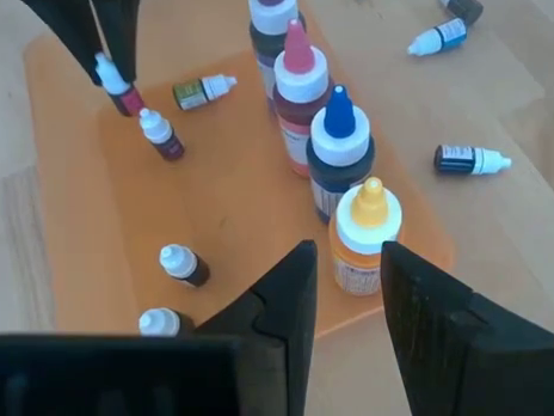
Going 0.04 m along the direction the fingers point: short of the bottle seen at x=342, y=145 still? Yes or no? yes
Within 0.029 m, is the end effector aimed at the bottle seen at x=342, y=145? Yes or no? yes
